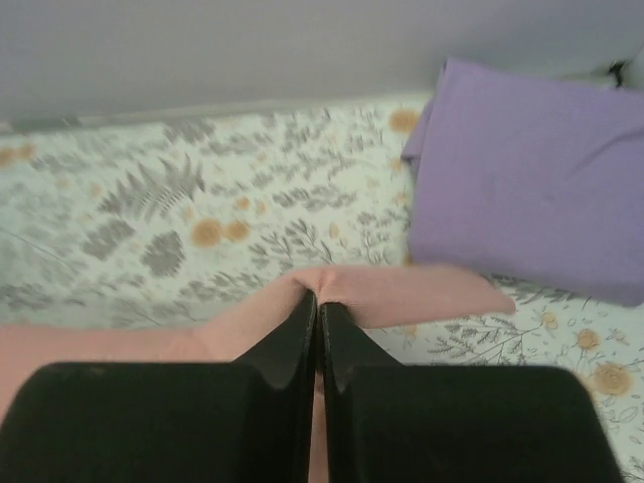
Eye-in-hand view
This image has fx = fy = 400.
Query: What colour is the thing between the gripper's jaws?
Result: It is pink.
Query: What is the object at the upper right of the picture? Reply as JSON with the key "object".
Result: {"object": "folded purple cloth"}
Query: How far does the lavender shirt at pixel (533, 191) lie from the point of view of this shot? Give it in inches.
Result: around 16.1 inches
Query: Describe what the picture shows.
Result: A black gripper is at a piece of pink fabric above a white surface with a grey and orange leaf pattern, with a folded purple cloth lying to the right.
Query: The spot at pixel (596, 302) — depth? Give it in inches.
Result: around 15.5 inches
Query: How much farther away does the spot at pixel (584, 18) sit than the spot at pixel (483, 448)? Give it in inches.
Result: around 16.2 inches
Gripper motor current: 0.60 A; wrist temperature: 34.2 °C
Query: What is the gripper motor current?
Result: 0.60 A
